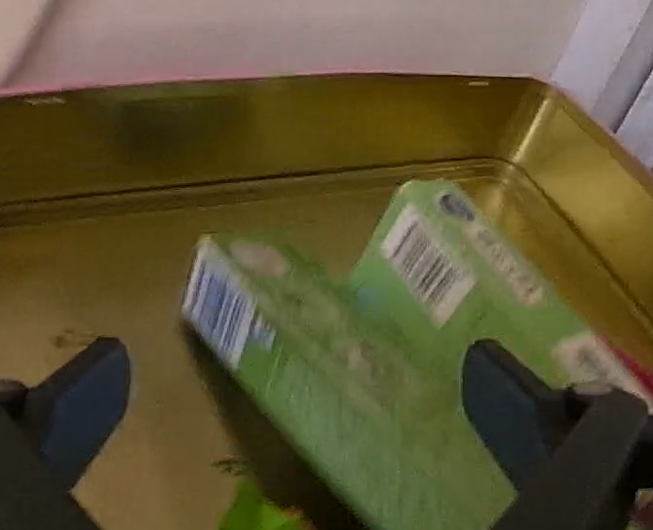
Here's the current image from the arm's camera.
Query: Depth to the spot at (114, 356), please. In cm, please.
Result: Around 13.4 cm.
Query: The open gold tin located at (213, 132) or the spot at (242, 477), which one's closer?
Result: The spot at (242, 477).
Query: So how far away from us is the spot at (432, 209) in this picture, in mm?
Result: Around 231 mm.
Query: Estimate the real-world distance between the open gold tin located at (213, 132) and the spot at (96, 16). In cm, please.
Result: Around 7.0 cm.
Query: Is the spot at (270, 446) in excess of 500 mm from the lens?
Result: No.
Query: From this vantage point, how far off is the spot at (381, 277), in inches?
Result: Around 9.4 in.
